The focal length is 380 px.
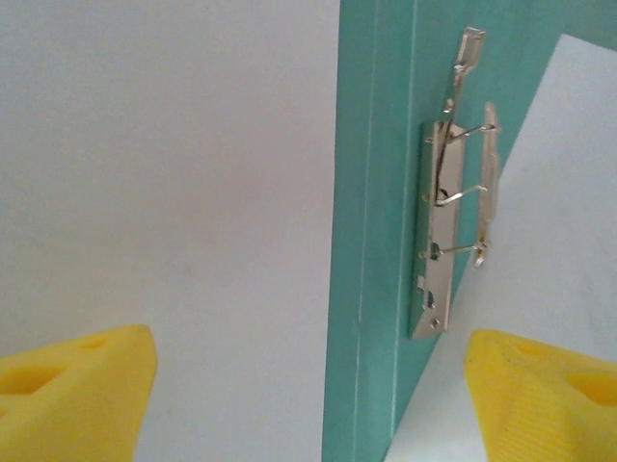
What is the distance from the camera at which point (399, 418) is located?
181 mm

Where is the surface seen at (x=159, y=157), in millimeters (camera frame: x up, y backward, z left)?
(20, -106, 41)

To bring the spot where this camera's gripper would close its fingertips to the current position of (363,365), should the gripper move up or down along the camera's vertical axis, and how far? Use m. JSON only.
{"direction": "down", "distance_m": 0.029}

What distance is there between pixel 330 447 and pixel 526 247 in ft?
0.546

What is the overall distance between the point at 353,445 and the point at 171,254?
0.120 m

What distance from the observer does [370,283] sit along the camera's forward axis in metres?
0.158

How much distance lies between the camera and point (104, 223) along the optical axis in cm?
10.0

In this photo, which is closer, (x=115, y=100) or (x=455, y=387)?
(x=115, y=100)

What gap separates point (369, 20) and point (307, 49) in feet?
0.103

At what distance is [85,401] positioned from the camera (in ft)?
0.221

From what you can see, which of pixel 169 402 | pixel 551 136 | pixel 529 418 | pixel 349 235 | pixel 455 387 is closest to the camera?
pixel 529 418

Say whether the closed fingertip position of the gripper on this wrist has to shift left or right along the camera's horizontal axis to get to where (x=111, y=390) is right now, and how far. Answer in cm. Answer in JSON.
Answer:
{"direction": "left", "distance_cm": 4.1}

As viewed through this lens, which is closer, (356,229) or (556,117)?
(356,229)

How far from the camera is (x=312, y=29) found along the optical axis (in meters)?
0.128

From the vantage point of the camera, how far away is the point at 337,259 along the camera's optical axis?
14.7cm

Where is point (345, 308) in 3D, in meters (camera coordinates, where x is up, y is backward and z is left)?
(-0.032, -0.152, -0.015)

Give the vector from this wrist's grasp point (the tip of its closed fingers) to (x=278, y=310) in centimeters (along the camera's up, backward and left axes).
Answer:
(0.1, -3.9, 1.1)

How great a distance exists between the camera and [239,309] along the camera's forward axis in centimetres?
12.6

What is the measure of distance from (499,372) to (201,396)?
0.090m

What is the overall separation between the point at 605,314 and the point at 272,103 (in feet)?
1.166

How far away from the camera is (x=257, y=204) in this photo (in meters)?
0.125

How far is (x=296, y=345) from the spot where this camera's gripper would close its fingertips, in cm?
4.8

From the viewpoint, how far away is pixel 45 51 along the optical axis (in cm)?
8.8

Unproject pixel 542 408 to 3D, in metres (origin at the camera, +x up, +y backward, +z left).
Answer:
(-0.031, -0.065, -0.041)

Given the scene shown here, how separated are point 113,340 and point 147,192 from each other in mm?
42

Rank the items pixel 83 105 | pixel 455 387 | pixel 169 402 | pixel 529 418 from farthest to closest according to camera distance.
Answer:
pixel 455 387 → pixel 169 402 → pixel 83 105 → pixel 529 418

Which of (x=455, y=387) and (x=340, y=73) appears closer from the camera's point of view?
(x=340, y=73)
